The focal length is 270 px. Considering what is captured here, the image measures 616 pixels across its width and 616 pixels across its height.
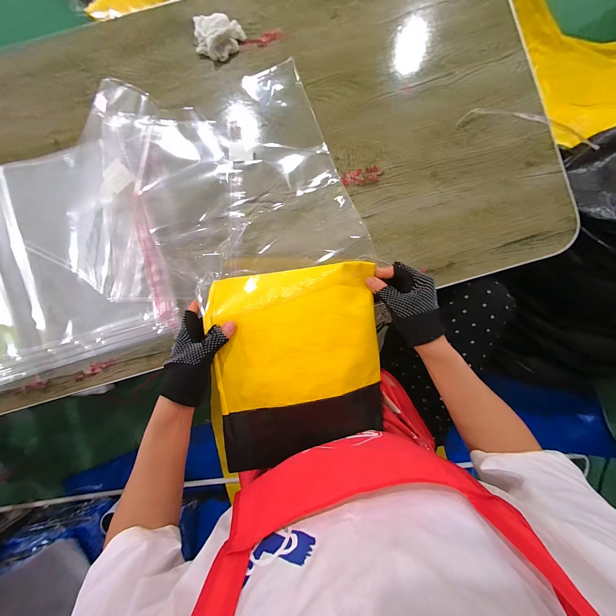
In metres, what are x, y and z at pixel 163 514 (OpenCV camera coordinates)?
(-0.175, 0.250, 0.325)

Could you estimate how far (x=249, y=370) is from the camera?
14.16 inches

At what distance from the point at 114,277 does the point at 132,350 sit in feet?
0.403

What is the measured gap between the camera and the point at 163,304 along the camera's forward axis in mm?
440

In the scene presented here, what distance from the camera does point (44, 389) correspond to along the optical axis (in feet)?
1.464

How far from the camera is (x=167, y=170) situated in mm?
429

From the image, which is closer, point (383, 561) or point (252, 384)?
point (383, 561)

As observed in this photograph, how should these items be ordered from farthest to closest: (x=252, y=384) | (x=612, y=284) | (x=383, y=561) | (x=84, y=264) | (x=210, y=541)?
1. (x=612, y=284)
2. (x=84, y=264)
3. (x=252, y=384)
4. (x=210, y=541)
5. (x=383, y=561)

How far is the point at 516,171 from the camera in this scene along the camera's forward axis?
0.457 metres

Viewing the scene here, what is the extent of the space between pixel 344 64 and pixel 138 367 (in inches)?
24.48

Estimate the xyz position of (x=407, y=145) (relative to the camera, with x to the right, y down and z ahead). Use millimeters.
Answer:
(168, -273, 451)

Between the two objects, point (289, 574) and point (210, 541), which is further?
point (210, 541)

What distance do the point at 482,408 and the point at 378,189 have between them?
14.30 inches

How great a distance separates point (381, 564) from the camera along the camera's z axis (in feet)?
0.630

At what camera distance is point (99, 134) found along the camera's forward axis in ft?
1.421

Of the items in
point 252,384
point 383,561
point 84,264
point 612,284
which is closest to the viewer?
point 383,561

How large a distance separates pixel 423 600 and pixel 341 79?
643 mm

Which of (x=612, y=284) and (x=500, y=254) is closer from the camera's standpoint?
(x=500, y=254)

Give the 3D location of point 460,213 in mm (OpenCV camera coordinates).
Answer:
(258, -160, 453)

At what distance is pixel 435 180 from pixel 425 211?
0.055 meters

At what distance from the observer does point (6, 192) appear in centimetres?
44.8

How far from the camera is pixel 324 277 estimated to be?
14.79 inches

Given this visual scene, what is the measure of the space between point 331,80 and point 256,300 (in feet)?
1.316
